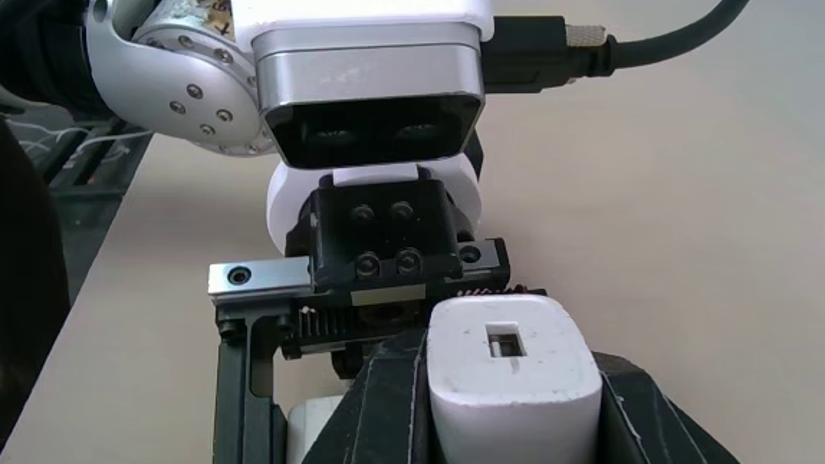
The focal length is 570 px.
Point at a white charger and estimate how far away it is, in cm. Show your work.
Position in the image: (512, 371)
Edge pixels: (444, 461), (592, 461)
Span in pixels = 592 - 444 = 148 px
Physical span ~ 1.9 cm
Depth = focal length * physical span / span in pixels = 570 * 1.9 / 148 = 7.3 cm
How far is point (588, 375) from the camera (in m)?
0.072
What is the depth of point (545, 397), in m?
0.067
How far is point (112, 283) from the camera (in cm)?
23.2
